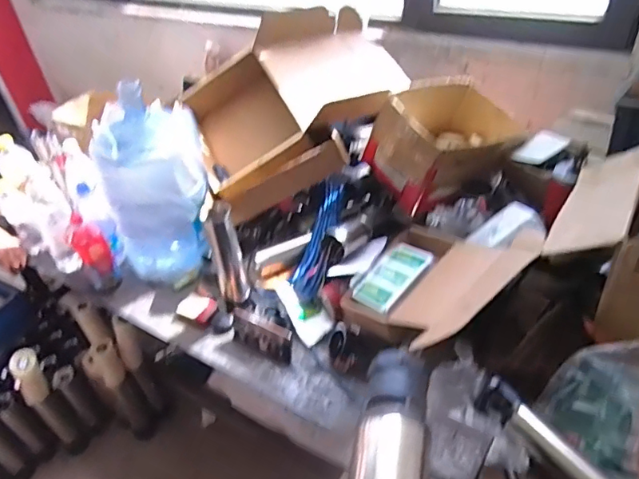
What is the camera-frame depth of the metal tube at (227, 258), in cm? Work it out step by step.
Edges: (214, 201), (240, 304)
Real size parallel to the image plane ≈ 24.5 cm
Apparent size = √((240 − 214)² + (304 − 201)²) = 106 px
Focal length ≈ 520 px
Depth = focal length × real size ÷ apparent size = 520 × 24.5 ÷ 106 = 120.2 cm
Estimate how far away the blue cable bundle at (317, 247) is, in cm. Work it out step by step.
Edges: (343, 185), (299, 300)
Real size parallel to the image plane ≈ 30.7 cm
Apparent size = √((343 − 299)² + (300 − 185)²) = 123 px
Depth = focal length × real size ÷ apparent size = 520 × 30.7 ÷ 123 = 129.8 cm
